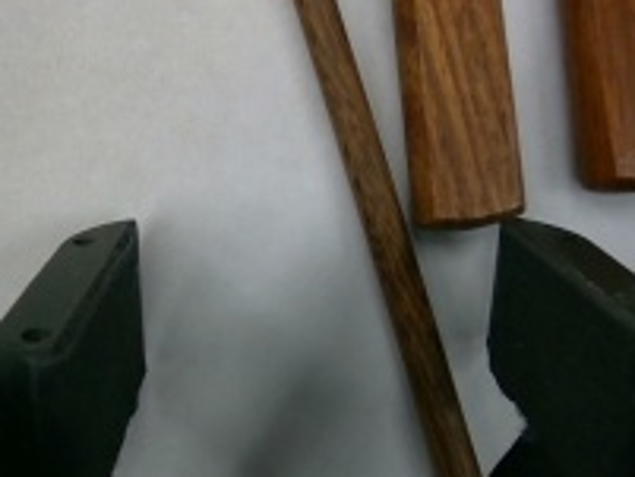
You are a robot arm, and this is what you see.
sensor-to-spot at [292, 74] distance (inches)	4.3
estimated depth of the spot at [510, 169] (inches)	4.1
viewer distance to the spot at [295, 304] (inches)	4.4
